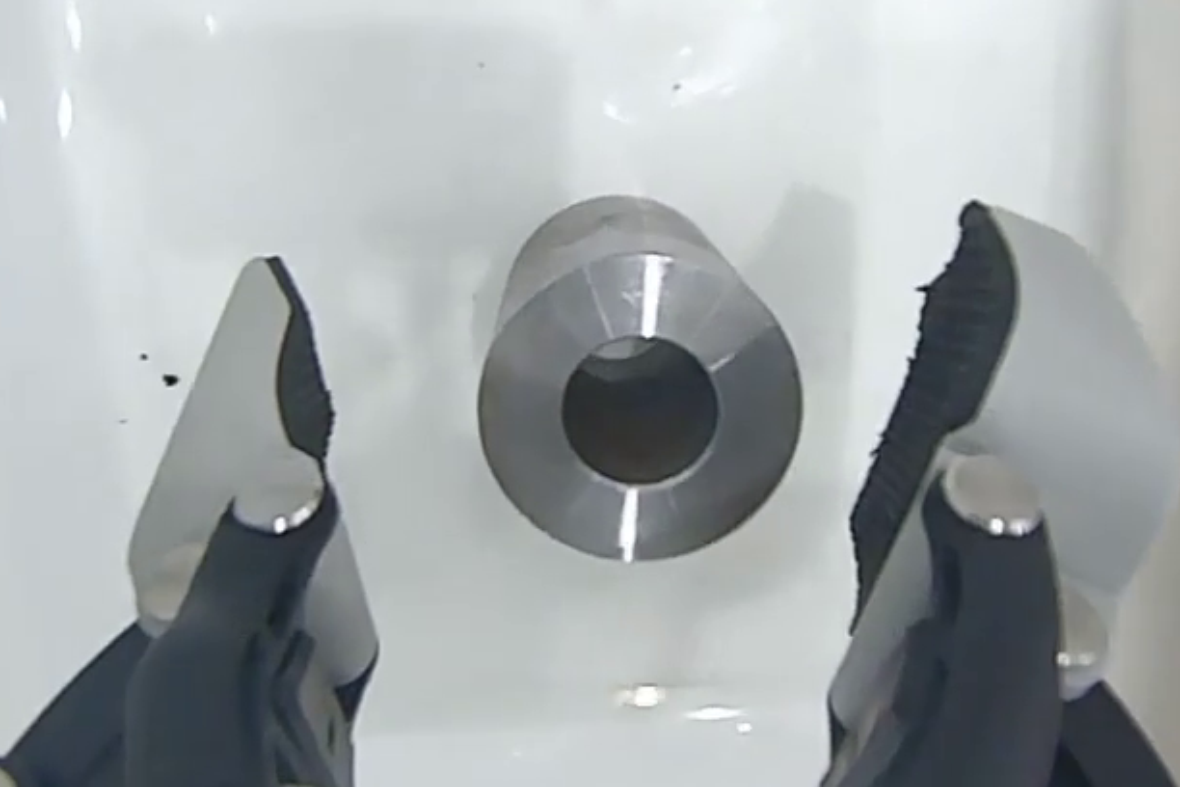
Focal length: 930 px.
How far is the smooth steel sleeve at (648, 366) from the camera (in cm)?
11.0
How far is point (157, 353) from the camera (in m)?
0.16
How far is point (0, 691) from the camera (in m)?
0.17
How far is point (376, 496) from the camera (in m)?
0.16
